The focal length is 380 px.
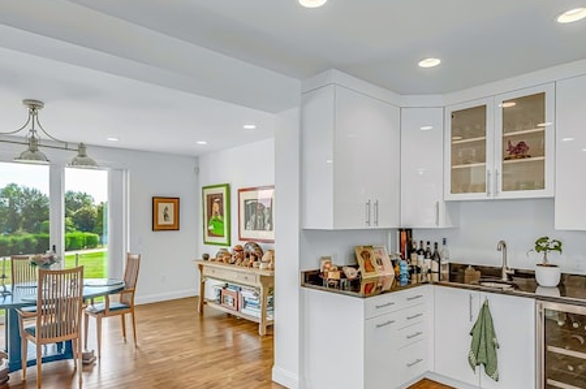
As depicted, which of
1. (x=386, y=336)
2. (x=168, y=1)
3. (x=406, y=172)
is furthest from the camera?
(x=406, y=172)

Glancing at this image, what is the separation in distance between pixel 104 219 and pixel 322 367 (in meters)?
4.84

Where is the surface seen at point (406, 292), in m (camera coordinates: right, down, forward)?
(0.95, 0.82, 3.15)

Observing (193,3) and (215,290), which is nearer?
(193,3)

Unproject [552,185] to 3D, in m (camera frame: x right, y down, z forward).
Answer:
(1.98, -0.06, 2.97)

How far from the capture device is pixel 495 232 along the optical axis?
11.8ft

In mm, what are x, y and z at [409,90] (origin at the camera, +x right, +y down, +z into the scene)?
(1058, -937, 3575)

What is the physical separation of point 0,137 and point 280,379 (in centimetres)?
500

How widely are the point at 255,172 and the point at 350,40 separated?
3658mm

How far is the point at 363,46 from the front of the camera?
2.65m

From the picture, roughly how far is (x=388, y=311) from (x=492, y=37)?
2032 millimetres

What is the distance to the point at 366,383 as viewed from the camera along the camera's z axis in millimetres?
2751

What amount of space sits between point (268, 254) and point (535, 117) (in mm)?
3421

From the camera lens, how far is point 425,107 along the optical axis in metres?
3.69

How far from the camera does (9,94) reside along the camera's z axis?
11.7 feet

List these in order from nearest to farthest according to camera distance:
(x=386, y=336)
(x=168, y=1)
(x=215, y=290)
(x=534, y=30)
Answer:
1. (x=168, y=1)
2. (x=534, y=30)
3. (x=386, y=336)
4. (x=215, y=290)

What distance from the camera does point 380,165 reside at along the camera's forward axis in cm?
342

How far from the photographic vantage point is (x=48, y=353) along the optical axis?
3.86 metres

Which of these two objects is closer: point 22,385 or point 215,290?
point 22,385

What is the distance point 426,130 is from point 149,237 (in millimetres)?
5040

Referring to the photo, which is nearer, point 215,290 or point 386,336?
point 386,336

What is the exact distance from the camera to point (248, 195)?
20.0ft

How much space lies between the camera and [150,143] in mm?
6038
